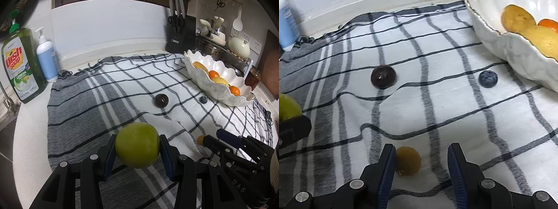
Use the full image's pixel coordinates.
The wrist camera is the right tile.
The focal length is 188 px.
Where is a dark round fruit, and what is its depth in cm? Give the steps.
Location: (383, 76)
Endpoints: (371, 82), (395, 70)
Span in pixels = √((395 - 371)² + (82 - 70)²) = 27 px
Real span ≈ 3.1 cm
Depth = focal length × real span / span in pixels = 188 × 3.1 / 27 = 21.6 cm
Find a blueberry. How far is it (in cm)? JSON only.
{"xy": [487, 78], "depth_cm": 18.8}
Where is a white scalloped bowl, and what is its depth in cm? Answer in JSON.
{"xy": [554, 73], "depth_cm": 12.8}
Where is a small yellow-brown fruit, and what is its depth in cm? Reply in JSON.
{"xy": [407, 159], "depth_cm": 13.2}
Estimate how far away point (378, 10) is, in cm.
43.3
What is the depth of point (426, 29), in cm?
31.1
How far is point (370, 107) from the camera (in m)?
0.194
